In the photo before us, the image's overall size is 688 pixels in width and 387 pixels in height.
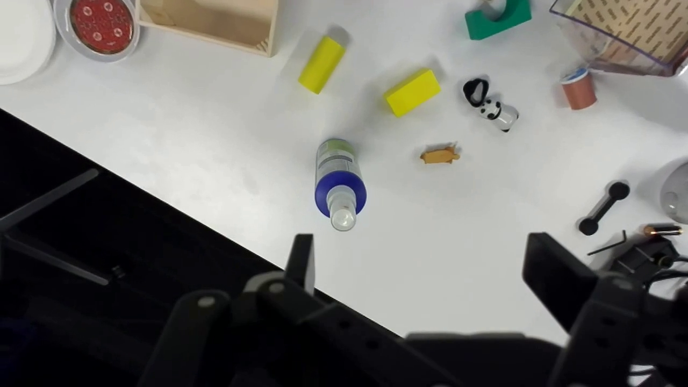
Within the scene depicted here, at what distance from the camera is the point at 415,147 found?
505 mm

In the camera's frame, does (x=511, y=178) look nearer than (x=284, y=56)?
No

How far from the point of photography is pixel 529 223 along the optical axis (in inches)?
22.03

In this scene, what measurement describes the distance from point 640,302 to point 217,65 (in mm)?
452

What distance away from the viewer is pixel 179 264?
1.340m

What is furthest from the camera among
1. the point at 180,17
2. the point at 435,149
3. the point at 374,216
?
the point at 374,216

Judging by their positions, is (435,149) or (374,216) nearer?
(435,149)

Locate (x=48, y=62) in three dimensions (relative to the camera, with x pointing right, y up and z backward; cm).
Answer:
(-33.3, 15.0, -44.0)

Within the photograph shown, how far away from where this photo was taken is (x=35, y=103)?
1.495 ft

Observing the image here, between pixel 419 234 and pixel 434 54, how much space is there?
239 mm

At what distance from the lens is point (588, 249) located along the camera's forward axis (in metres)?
0.583

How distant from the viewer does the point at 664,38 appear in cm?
40.9

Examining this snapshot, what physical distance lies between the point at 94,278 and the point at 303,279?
4.454 feet

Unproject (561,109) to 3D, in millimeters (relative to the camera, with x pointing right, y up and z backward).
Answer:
(272, 111, -500)

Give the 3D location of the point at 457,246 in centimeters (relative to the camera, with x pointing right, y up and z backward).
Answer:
(15.8, -7.2, -56.7)

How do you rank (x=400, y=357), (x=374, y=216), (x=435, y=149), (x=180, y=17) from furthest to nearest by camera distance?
(x=374, y=216), (x=435, y=149), (x=180, y=17), (x=400, y=357)

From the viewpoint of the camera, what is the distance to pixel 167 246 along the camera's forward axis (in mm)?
1314

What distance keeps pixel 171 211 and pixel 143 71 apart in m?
0.900

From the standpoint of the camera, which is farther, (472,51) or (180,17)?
(472,51)

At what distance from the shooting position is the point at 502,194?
0.540 m

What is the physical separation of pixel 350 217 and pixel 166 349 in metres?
0.236

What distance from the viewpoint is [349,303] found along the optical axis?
591mm

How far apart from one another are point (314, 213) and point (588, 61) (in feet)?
1.249
